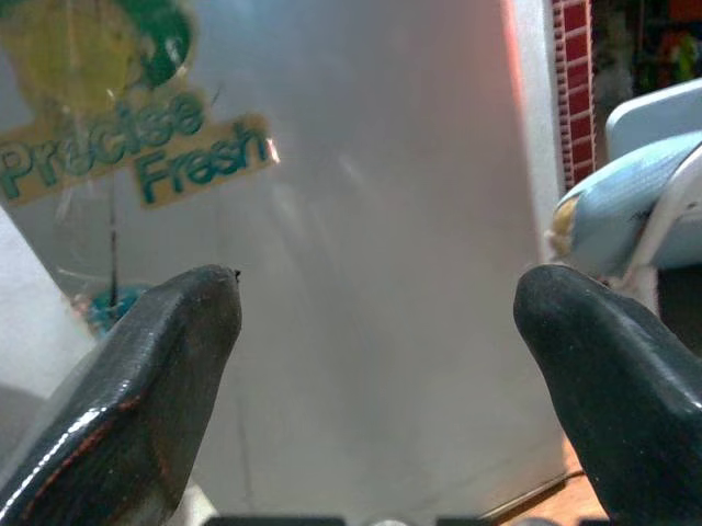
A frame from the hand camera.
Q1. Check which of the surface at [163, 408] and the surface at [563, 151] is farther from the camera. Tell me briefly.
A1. The more distant is the surface at [563, 151].

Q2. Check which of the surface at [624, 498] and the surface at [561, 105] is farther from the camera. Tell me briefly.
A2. The more distant is the surface at [561, 105].

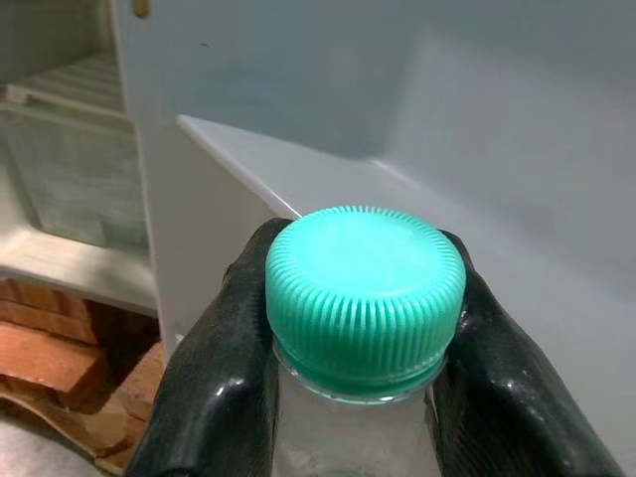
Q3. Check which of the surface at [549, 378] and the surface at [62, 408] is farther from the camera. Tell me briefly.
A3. The more distant is the surface at [62, 408].

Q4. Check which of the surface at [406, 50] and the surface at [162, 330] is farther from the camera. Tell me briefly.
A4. The more distant is the surface at [162, 330].

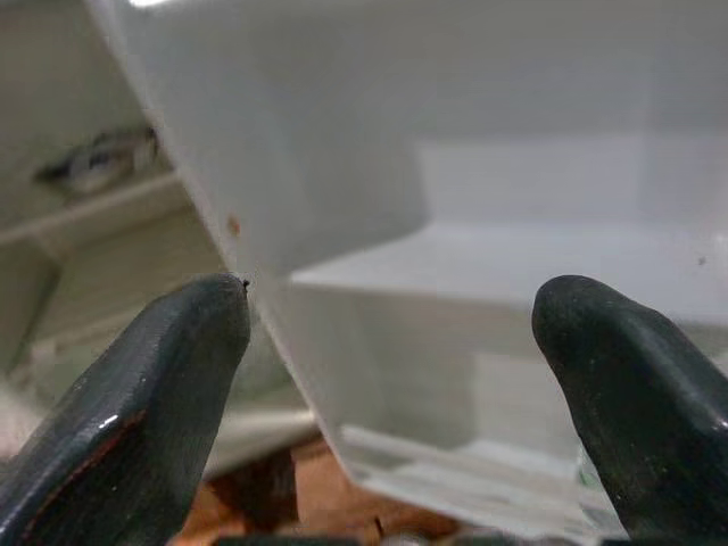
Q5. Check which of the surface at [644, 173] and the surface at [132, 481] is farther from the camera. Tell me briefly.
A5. The more distant is the surface at [644, 173].

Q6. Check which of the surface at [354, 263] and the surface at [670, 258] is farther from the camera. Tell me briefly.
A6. The more distant is the surface at [354, 263].

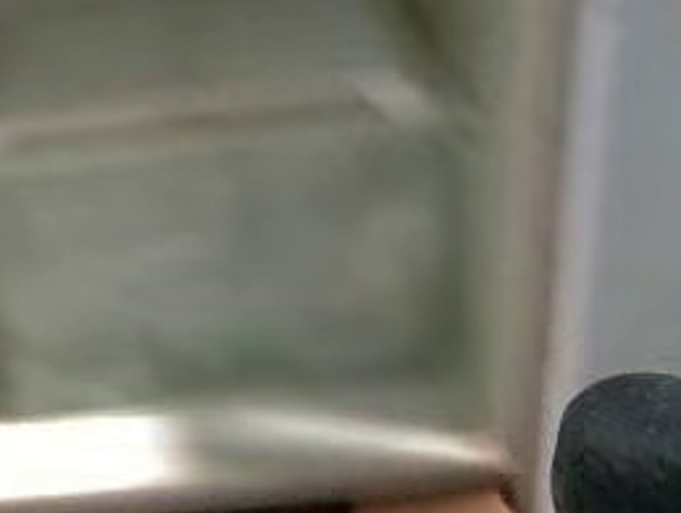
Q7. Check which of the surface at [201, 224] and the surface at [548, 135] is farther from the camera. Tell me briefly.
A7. The more distant is the surface at [201, 224].

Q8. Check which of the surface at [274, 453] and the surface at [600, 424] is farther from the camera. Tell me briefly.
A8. The more distant is the surface at [274, 453].

